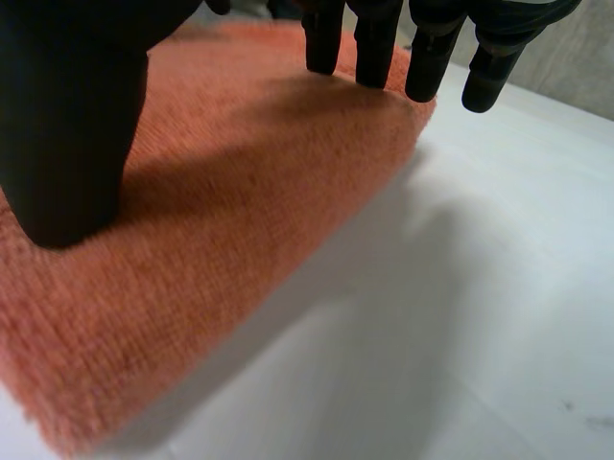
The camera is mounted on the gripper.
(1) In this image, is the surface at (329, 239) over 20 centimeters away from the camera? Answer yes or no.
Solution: No.
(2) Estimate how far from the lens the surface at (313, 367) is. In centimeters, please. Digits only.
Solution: 11.1
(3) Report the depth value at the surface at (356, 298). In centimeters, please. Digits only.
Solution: 13.7
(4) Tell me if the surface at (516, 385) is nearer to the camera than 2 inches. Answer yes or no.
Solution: No.
